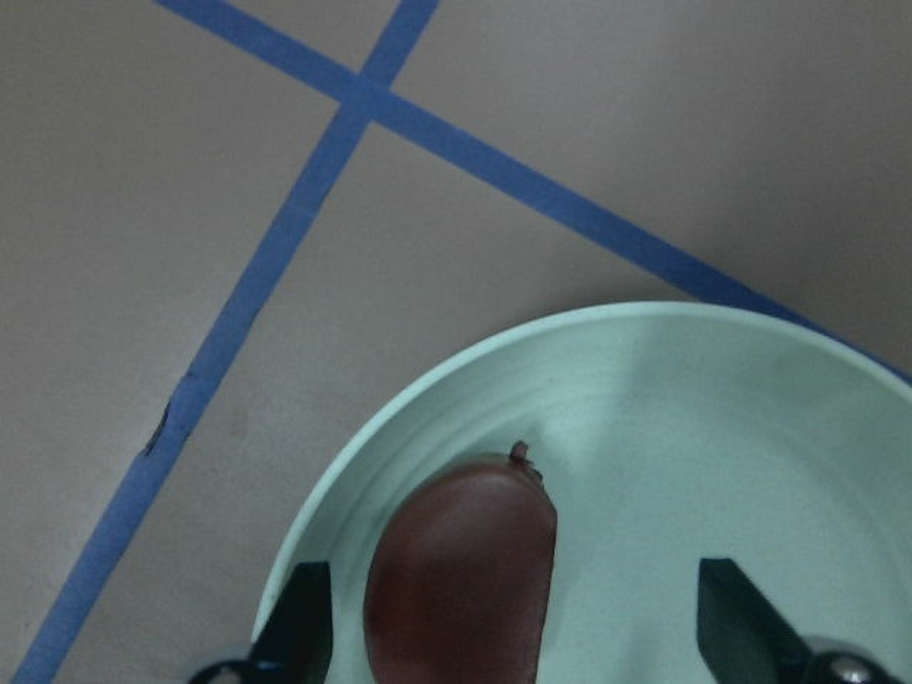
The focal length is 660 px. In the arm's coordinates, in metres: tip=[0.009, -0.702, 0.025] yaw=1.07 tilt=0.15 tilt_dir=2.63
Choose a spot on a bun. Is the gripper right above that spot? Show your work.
Bun: at (459, 576)
Going straight down, the gripper lands at: (510, 580)
Offset right in the picture ≈ -0.012 m
Offset up in the picture ≈ 0.007 m
Picture right, in the arm's axes = (cos(yaw), sin(yaw)) = (cos(1.07), sin(1.07)) = (0.480, 0.877)
Picture up, in the arm's axes = (-sin(yaw), cos(yaw)) = (-0.877, 0.480)
Move = offset right × picture right + offset up × picture up = -0.012 × (0.480, 0.877) + 0.007 × (-0.877, 0.480) = (-0.012, -0.007) m
New position = tip + move = (0.009, -0.702) + (-0.012, -0.007) = (-0.003, -0.709) m
Length of the move = √((-0.012)² + (-0.007)²) = 0.014 m
Lined up (within 0.02 m)? 0.014 < 0.02, so yes
